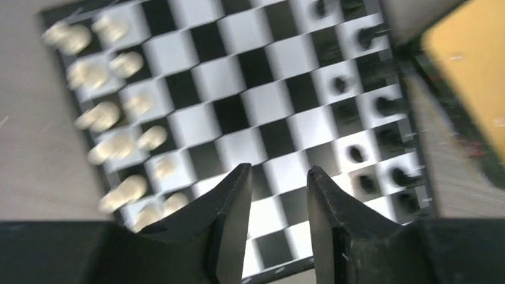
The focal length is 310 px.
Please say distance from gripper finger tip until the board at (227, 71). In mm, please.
~141 millimetres.
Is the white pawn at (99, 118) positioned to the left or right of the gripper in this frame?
Left.
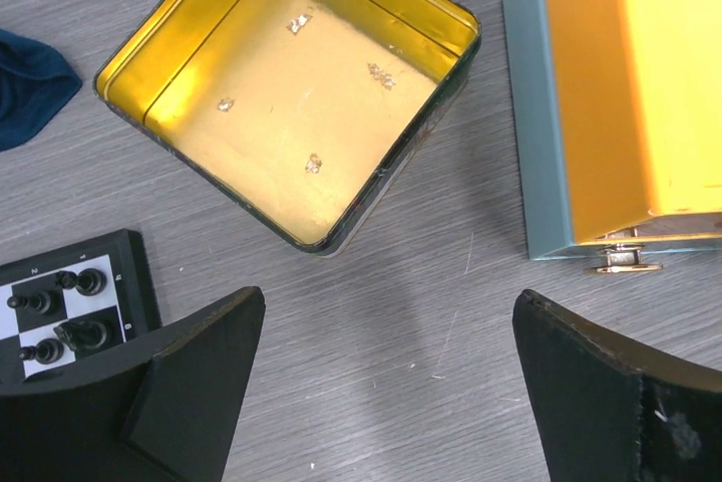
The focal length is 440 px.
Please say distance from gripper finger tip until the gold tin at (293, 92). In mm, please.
~166 millimetres.
